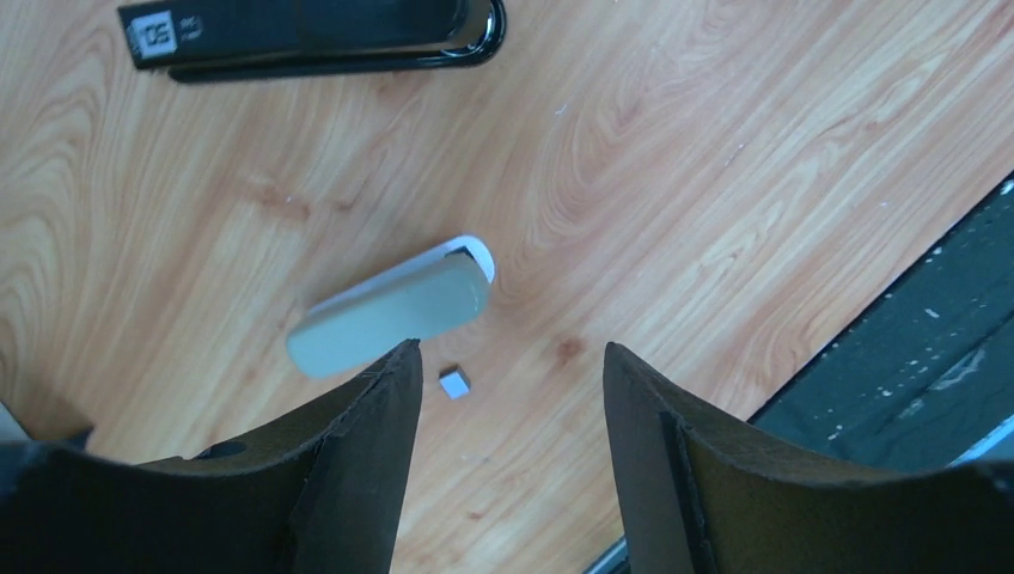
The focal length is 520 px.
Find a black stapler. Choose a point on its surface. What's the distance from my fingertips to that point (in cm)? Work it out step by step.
Where the fingertips would meet: at (511, 352), depth ≈ 14.9 cm
Black stapler: at (217, 41), depth ≈ 19.1 cm
Ahead = object depth − fingertip depth = 19.1 − 14.9 = 4.2 cm
Right of the fingertips ≈ -11.1 cm
Down from the fingertips ≈ -11.1 cm
Straight-line distance = √(ahead² + right² + down²) = √(4.2² + (-11.1)² + (-11.1)²) = 16.2 cm
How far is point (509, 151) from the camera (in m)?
0.250
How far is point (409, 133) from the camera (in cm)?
24.7
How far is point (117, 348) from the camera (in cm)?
28.4
